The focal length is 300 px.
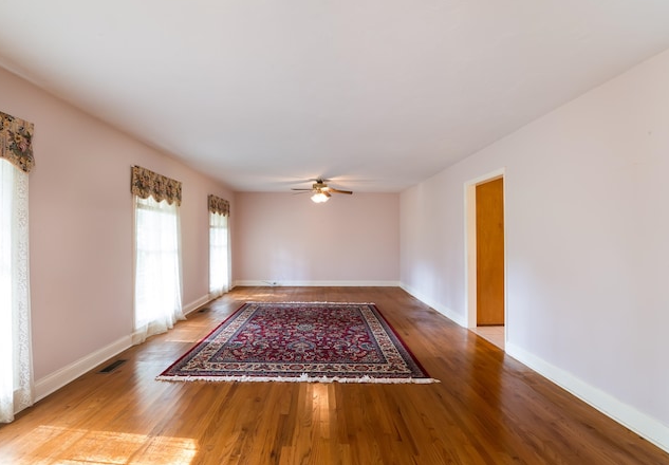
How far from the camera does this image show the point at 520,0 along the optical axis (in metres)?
1.47

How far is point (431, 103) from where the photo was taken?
2593mm

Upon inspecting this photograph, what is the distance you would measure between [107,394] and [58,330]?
728 millimetres

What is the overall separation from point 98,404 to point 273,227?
587 cm

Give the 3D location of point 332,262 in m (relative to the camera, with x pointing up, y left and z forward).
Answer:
(-0.82, 0.07, 8.09)

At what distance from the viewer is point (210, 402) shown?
2.36 meters

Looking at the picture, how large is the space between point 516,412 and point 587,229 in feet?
5.14

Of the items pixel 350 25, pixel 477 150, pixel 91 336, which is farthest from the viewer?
pixel 477 150

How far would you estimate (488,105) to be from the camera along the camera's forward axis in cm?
264

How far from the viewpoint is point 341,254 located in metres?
8.10

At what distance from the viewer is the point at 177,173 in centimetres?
474

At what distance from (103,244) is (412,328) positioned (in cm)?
404

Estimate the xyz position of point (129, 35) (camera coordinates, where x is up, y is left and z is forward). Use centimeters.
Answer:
(115, 120, 171)

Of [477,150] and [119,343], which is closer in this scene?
[119,343]

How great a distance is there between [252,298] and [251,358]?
3.28 m

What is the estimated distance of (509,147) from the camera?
11.3 ft

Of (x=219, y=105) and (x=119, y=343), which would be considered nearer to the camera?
(x=219, y=105)

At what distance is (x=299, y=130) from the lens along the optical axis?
3.25 meters

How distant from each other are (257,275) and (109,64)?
6442 mm

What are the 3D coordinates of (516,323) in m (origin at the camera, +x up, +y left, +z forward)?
(-1.02, -2.03, 3.32)

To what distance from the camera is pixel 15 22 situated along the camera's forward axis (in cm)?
162

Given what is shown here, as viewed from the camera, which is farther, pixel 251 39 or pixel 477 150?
pixel 477 150

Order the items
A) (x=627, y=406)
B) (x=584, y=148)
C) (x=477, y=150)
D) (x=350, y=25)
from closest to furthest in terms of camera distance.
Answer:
(x=350, y=25), (x=627, y=406), (x=584, y=148), (x=477, y=150)
